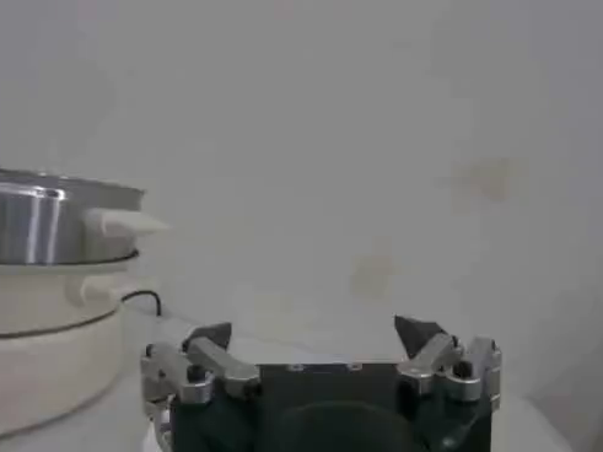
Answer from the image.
Quick one: the spot at pixel (478, 113) or the spot at pixel (62, 324), which is farther out from the camera?
the spot at pixel (478, 113)
Which would the camera see as farther away: the spot at pixel (350, 308) or the spot at pixel (37, 123)?
the spot at pixel (37, 123)
what depth is the spot at pixel (510, 62) at
Answer in centimetres. A rough figure will do. Write numbers in words.
sixty centimetres
Estimate the camera's range to the spot at pixel (317, 208). Answer in centimetres. A rough figure will do. Write numbers in words.
sixty-six centimetres
Please report the distance between the lens and the spot at pixel (356, 326). Answer in centimetres. A rough figure will do. Write numbers in words.
sixty-five centimetres
